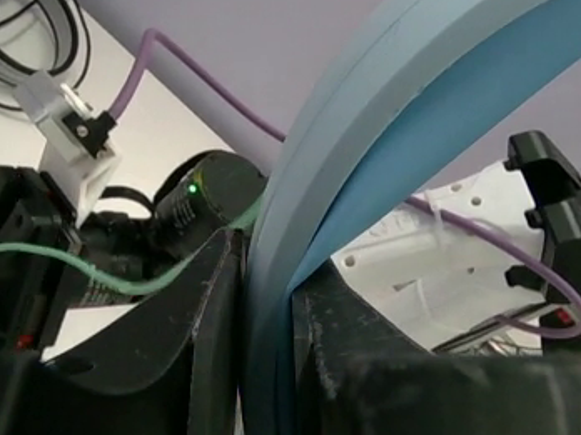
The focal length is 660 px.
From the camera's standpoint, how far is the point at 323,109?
0.11m

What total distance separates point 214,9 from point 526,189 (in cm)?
50.1

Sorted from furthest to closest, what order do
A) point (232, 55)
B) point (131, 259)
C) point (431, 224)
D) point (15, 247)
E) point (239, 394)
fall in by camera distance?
point (232, 55) > point (431, 224) > point (131, 259) > point (15, 247) > point (239, 394)

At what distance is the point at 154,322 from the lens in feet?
0.30

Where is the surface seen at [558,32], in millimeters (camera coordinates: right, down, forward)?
(47, -33, 112)

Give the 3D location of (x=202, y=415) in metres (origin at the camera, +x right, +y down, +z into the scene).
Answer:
(-0.011, 0.025, 0.083)

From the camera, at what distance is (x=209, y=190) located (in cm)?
37.2

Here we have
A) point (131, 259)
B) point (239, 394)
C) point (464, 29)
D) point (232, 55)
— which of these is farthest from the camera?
point (232, 55)

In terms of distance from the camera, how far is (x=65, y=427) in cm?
4.5

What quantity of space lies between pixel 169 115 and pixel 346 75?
29.85 inches

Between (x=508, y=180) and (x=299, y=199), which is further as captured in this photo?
(x=508, y=180)

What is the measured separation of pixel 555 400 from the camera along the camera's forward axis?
3.3 centimetres

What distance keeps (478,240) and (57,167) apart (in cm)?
27.5

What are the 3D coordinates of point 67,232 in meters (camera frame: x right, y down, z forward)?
(-0.120, 0.008, 0.352)

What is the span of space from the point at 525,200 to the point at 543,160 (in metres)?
0.04

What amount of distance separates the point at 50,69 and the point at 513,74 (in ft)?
2.31

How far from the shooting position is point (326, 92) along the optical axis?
0.365 feet

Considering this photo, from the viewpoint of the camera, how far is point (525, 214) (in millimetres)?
434

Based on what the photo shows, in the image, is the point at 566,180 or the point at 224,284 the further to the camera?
the point at 566,180

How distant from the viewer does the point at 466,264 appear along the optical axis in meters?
0.47

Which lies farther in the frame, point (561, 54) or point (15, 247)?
point (15, 247)

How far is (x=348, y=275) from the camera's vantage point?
456 mm

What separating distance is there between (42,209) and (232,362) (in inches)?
10.33
